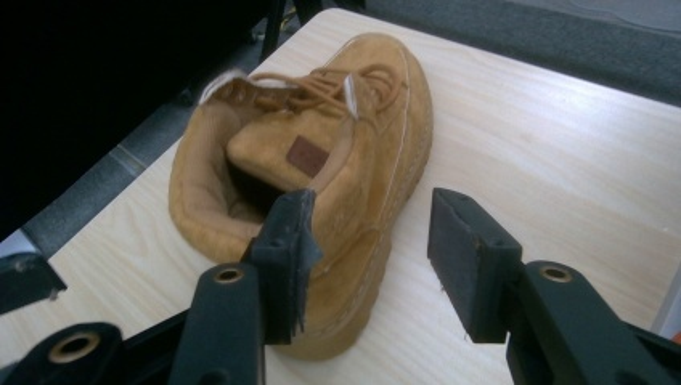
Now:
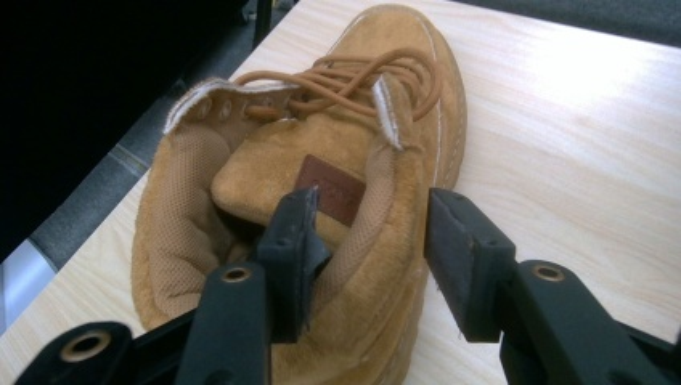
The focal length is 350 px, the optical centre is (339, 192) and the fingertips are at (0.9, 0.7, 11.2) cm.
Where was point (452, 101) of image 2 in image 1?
[418, 111]
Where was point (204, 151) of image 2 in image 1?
[224, 121]
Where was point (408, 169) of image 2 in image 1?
[362, 131]
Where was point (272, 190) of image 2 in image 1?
[270, 153]
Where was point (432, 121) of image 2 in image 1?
[399, 121]
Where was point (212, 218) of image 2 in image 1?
[224, 171]
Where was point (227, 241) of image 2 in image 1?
[232, 195]
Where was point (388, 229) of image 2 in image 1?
[345, 169]
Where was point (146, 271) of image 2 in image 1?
[180, 193]
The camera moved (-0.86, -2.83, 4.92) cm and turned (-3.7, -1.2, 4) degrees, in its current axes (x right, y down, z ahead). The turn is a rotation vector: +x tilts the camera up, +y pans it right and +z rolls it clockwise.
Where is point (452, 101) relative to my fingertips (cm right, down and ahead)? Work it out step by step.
Same point in image 1: (418, 111)
Lens distortion: small
With the camera's turn undone = (418, 111) rotated by (3.7, 1.2, -4) degrees = (420, 81)
Parallax in x = 420 − 452 = -32 px
Pixels from centre = 420 − 339 = 81 px
Depth = (focal length × move right − pixels from centre × move ahead) / parallax = (350 × (-0.86) − 81 × 4.92) / (-32) = (-301 − 398.52) / (-32) = -699.52 / (-32) = 21.9 cm
Right of the camera = (x − centre x) × depth / focal length = (452 − 339) × 21.9 / 350 = 7.1 cm
Down from the camera = (y − centre y) × depth / focal length = (101 − 192) × 21.9 / 350 = -5.7 cm
From the fingertips = (right, down, depth) − fingertips = (7.1, -5.7, 21.9) − (0.9, 0.7, 11.2) = (6.2, -6.4, 10.7) cm
Between the fingers? no
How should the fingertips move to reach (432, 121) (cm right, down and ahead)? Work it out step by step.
Same point in image 1: (399, 121)
Lens distortion: small
With the camera's turn undone = (399, 121) rotated by (3.7, 1.2, -4) degrees = (402, 92)
Parallax in x = 402 − 432 = -30 px
Pixels from centre = 402 − 339 = 63 px
Depth = (focal length × move right − pixels from centre × move ahead) / parallax = (350 × (-0.86) − 63 × 4.92) / (-30) = (-301 − 309.96) / (-30) = -610.96 / (-30) = 20.4 cm
Right of the camera = (x − centre x) × depth / focal length = (432 − 339) × 20.4 / 350 = 5.4 cm
Down from the camera = (y − centre y) × depth / focal length = (121 − 192) × 20.4 / 350 = -4.1 cm
From the fingertips = (right, down, depth) − fingertips = (5.4, -4.1, 20.4) − (0.9, 0.7, 11.2) = (4.5, -4.8, 9.2) cm
Between the fingers? no
